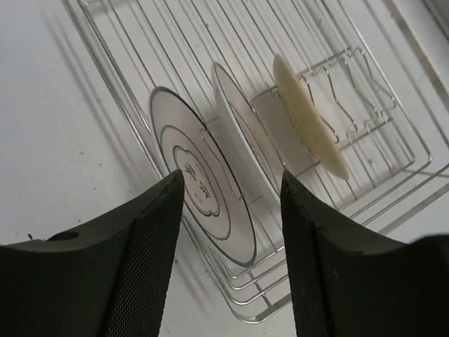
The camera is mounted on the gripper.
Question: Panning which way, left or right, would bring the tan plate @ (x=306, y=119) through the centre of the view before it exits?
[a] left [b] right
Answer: b

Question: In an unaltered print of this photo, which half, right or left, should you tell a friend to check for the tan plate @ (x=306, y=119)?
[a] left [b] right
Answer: b

